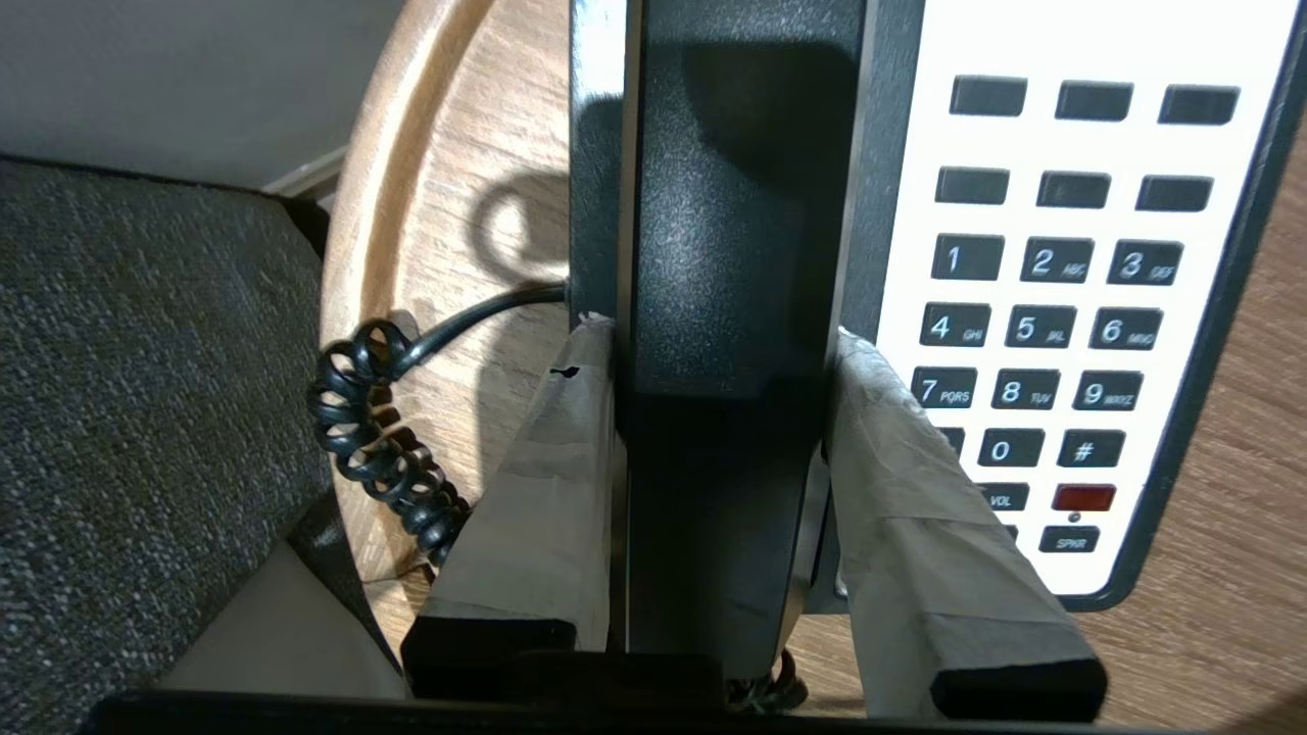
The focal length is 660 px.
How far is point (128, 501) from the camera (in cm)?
31.7
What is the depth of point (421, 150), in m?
0.177
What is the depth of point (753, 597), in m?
0.102
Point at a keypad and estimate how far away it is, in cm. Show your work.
Location: (955, 325)
Endpoints: (922, 323), (988, 326)
Span in the image = √((988 − 922)² + (326 − 323)²) = 66 px
Real span ≈ 1.5 cm
Distance from the camera = focal length × real span ÷ span in the image = 660 × 1.5 ÷ 66 = 15.0 cm
